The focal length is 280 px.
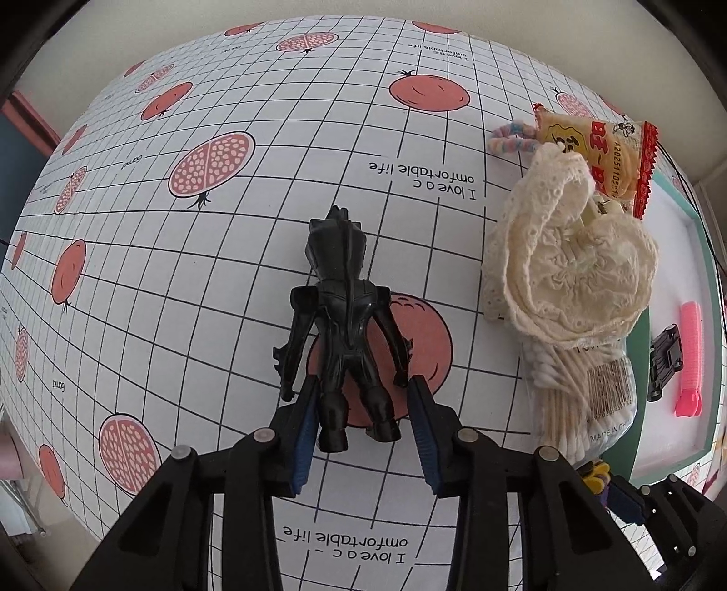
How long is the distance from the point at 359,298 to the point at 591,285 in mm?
95

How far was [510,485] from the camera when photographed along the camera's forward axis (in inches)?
2.40

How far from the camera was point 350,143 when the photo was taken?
0.514 ft

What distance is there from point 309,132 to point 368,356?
15.4 cm

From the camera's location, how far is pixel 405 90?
0.17 metres

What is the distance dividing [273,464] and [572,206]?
136 mm

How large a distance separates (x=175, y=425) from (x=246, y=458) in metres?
0.09

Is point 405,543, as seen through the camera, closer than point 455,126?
Yes

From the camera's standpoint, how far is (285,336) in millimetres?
131

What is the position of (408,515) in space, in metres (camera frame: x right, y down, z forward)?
(0.023, 0.101, 0.111)

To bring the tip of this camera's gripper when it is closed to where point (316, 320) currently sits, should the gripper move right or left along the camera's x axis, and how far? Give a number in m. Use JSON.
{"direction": "left", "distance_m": 0.018}

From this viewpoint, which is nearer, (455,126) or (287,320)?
(287,320)

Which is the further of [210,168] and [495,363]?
[210,168]

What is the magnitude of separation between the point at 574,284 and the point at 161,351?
208mm

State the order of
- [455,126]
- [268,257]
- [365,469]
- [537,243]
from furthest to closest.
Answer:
[455,126] → [268,257] → [365,469] → [537,243]

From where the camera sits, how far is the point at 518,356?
0.419 feet

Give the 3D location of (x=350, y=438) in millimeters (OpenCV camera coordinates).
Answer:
(-5, 58, 121)

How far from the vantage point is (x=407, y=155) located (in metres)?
0.15

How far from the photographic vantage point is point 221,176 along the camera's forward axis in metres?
0.15

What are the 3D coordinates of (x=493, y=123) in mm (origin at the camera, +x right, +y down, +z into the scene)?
(102, -147, 164)

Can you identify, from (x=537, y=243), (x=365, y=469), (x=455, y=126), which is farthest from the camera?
(x=455, y=126)

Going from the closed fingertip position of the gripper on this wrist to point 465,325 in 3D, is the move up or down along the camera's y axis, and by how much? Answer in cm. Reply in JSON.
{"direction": "up", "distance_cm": 2.8}

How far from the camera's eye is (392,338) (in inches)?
4.72

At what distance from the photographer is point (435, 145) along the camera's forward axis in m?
0.16

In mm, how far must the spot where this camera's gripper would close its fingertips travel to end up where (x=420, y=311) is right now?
45

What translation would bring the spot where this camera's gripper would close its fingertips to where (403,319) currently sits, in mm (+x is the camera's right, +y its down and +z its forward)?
(20, -31, 2)

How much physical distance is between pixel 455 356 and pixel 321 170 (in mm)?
129
